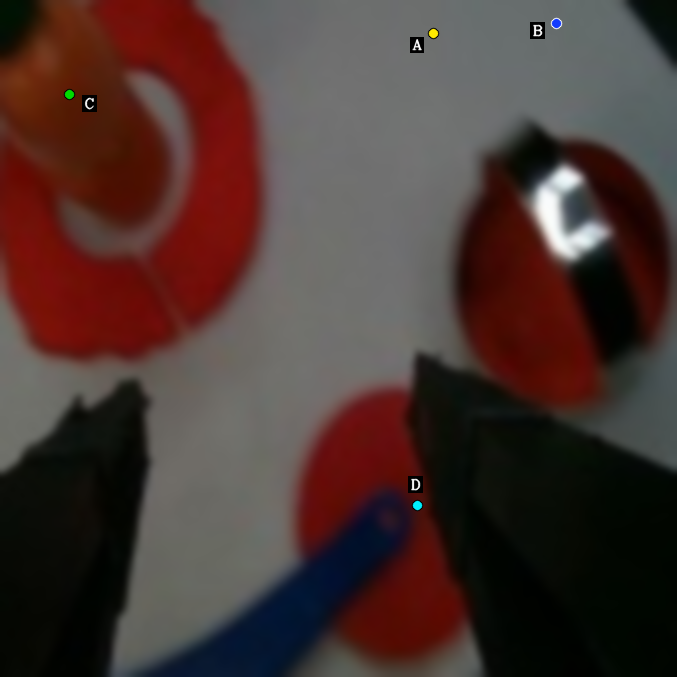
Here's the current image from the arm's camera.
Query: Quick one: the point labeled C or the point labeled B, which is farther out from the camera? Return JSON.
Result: {"value": "point labeled B"}
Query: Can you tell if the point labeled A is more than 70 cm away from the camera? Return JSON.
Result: {"value": false}
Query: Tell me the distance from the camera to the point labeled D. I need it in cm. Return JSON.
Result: {"value_cm": 25.4}
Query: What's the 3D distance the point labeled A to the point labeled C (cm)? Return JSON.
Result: {"value_cm": 12.4}
